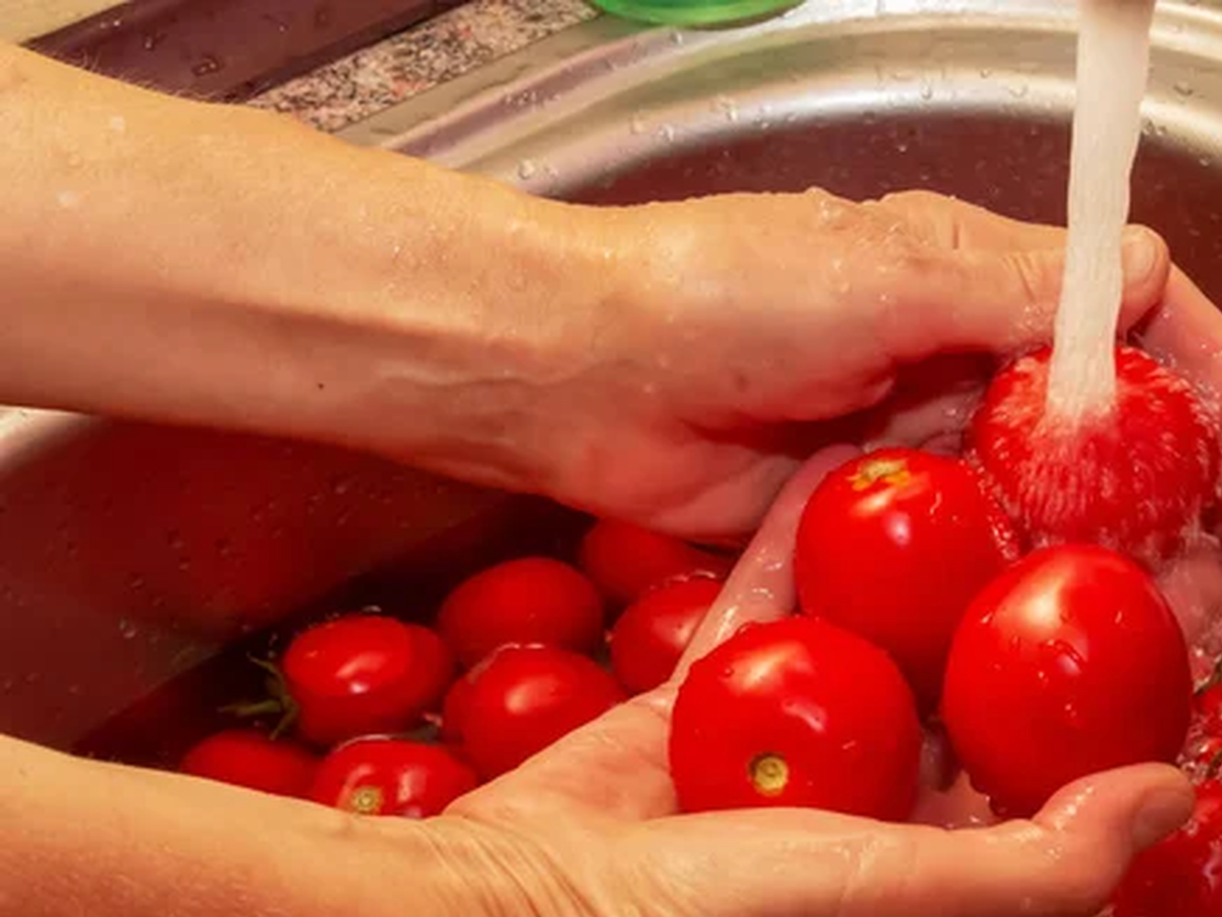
- Is the width of the red tomato seen at (1063, 677) above 32 millimeters? Return a boolean.
- True
